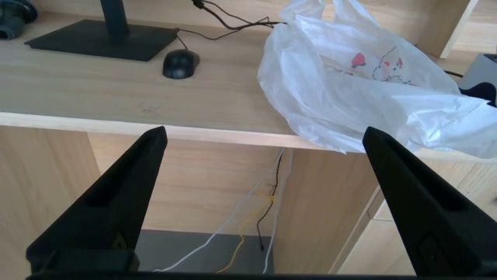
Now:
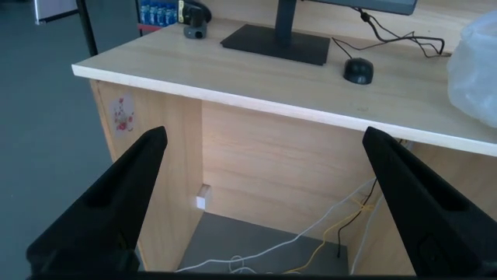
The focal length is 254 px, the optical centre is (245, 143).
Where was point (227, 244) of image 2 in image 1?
[144, 256]
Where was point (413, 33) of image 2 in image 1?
[268, 19]
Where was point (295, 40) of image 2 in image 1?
[133, 35]
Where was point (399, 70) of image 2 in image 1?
[239, 59]
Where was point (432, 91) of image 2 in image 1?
[259, 79]
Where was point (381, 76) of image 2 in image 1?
[211, 67]
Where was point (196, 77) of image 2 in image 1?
out of view
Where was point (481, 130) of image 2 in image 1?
[278, 119]
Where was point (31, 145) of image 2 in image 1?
out of view
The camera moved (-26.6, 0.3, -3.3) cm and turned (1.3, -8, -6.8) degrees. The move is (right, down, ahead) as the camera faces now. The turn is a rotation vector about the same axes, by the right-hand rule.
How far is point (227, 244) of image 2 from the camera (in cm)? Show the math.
In image 1: (144, 256)
Lens distortion: small
Without the rotation = (144, 256) rotated by (-1.3, 8, 6.8) degrees = (170, 247)
Parallax in x = 170 - 227 = -57 px
Pixels from centre = 170 - 245 = -75 px
Depth = (focal length * move right - pixels from centre * move ahead) / parallax = (254 * (-26.6) - (-75) * (-3.3)) / (-57) = (-6756.4 - 247.5) / (-57) = -7003.9 / (-57) = 122.9 cm
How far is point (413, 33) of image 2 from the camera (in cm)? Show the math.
In image 1: (268, 19)
Lens distortion: small
Without the rotation = (268, 19) rotated by (-1.3, 8, 6.8) degrees = (319, 29)
Parallax in x = 319 - 413 = -94 px
Pixels from centre = 319 - 245 = 74 px
Depth = (focal length * move right - pixels from centre * move ahead) / parallax = (254 * (-26.6) - 74 * (-3.3)) / (-94) = (-6756.4 - (-244.2)) / (-94) = -6512.2 / (-94) = 69.3 cm
